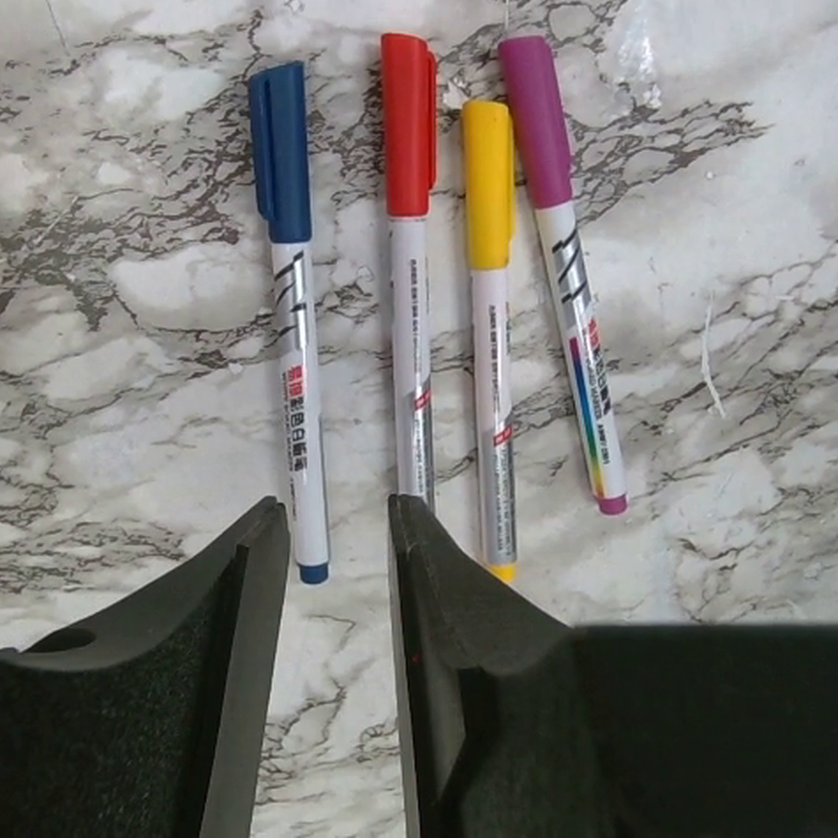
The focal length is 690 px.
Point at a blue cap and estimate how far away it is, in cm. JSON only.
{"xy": [279, 131], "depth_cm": 16.2}
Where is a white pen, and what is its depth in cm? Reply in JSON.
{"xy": [487, 127], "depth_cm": 17.1}
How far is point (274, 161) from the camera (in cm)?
16.5
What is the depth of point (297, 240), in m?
0.172
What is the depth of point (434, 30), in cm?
17.1
